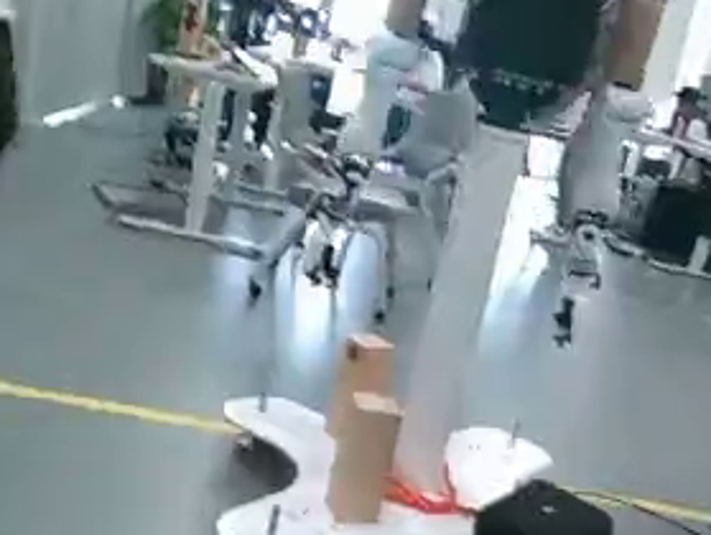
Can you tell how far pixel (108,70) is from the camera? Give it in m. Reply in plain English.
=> The picture puts pixel (108,70) at a depth of 7.71 metres.
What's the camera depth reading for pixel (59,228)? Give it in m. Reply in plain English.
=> The estimated depth of pixel (59,228) from the camera is 4.20 metres.
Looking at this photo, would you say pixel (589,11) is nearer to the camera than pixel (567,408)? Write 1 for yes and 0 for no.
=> 1
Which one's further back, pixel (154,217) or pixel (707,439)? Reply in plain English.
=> Of the two, pixel (154,217) and pixel (707,439), the farther is pixel (154,217).
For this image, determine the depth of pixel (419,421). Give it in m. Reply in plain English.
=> From the viewpoint of this photo, pixel (419,421) is 2.13 metres away.
